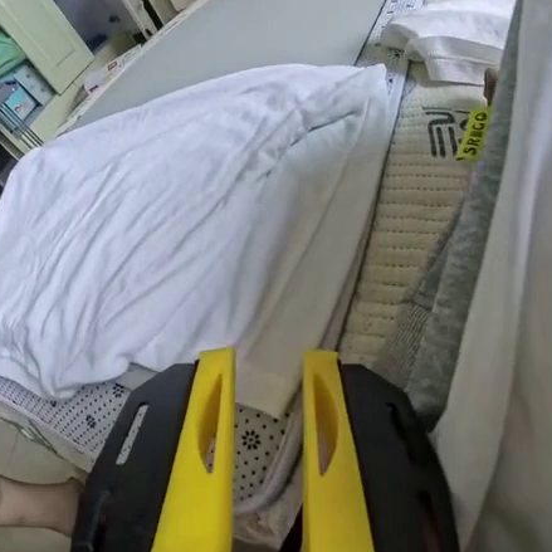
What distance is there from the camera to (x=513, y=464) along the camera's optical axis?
0.252 feet

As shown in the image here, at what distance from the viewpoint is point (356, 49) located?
471 millimetres

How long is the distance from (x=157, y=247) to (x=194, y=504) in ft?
1.04

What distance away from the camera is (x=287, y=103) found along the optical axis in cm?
42.4

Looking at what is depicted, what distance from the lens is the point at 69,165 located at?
0.53 m

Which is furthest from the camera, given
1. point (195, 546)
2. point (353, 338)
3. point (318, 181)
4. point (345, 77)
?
point (345, 77)

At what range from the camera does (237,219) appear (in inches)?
13.26

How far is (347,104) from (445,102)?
0.11 meters

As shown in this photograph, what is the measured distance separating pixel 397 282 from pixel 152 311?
0.21 metres

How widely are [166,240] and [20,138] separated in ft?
9.01

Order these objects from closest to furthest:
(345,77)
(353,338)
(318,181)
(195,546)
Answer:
(195,546)
(353,338)
(318,181)
(345,77)

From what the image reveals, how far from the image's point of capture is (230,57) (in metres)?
0.56

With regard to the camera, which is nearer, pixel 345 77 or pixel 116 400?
pixel 116 400

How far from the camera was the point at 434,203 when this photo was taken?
0.30 meters

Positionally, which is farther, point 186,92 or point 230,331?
point 186,92

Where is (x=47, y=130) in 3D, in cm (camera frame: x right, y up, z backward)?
(-175.6, 124.1, -238.2)

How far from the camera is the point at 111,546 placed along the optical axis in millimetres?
49

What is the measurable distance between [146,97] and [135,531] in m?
0.68

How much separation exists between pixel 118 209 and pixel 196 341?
0.740 feet

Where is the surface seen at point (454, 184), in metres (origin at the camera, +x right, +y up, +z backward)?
(0.160, 0.089, -0.300)

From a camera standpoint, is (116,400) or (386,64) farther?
(386,64)

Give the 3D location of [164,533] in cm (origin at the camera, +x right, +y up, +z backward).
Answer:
(-2.2, -4.8, -5.3)

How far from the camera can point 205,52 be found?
0.62 m
